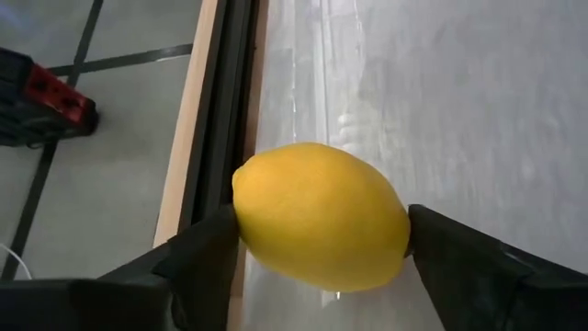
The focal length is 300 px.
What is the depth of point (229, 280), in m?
0.090
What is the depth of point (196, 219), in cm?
13.7
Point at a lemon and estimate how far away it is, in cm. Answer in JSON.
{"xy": [320, 216], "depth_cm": 9.1}
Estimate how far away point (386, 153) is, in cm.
14.4
